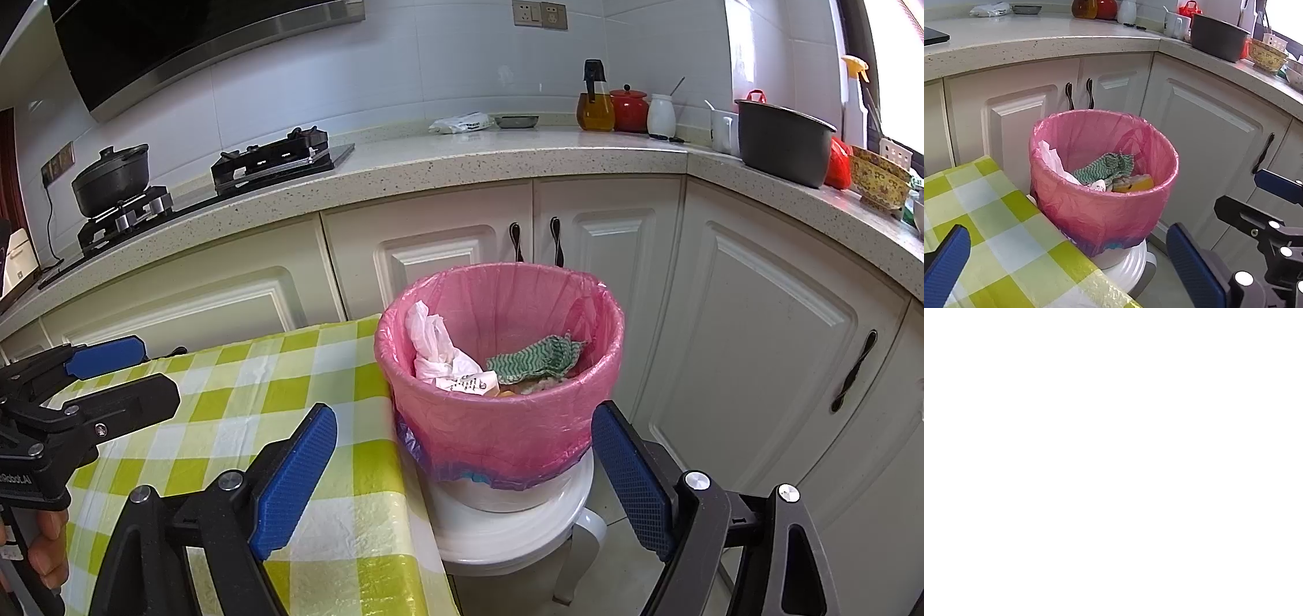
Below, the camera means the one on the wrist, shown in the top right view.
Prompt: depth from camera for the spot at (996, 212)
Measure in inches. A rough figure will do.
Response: 12

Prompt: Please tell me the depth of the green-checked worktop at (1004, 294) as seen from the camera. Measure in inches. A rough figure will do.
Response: 9

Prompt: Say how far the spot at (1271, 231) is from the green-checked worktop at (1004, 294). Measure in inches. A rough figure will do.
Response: 10

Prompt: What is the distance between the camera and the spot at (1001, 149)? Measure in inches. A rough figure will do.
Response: 18

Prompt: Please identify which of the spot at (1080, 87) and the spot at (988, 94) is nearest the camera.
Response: spot at (988, 94)

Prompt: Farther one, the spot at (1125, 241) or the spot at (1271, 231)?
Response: spot at (1125, 241)

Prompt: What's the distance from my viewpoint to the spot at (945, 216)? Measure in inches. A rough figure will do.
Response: 11

